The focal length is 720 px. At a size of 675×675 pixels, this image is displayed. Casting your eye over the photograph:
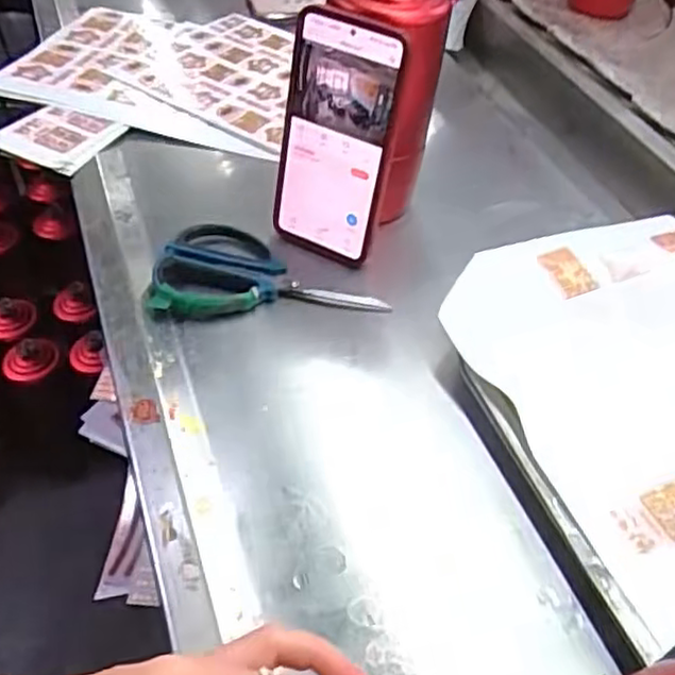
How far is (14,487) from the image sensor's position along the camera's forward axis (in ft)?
3.432

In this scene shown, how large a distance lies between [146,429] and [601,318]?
0.305 m

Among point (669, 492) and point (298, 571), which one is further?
point (669, 492)

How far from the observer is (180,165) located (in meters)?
0.635

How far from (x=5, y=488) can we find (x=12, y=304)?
10.33 inches

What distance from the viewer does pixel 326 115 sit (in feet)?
1.640

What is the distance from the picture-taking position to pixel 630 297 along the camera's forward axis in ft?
1.647

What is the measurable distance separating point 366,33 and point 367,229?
13.3cm

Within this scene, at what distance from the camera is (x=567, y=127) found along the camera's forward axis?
723 millimetres

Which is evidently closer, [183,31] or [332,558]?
[332,558]

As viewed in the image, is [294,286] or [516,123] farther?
[516,123]

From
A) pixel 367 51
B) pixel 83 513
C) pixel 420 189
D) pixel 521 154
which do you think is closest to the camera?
pixel 367 51

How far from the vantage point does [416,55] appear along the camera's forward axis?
467 mm

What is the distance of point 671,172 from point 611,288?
0.182 m

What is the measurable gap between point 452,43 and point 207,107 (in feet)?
1.076

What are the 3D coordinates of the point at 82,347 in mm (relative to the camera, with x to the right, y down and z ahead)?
(-355, 13, 1015)

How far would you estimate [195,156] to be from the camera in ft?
2.111

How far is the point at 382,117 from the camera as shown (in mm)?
482

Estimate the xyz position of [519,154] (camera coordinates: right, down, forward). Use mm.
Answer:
(178, -179, 704)

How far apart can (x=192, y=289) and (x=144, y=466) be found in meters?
0.144

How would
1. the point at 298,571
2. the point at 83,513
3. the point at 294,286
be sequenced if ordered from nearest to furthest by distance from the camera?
the point at 298,571 < the point at 294,286 < the point at 83,513

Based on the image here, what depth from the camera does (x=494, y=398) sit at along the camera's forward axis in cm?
43.8

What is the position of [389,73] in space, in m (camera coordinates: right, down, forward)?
(0.033, -0.169, 0.462)
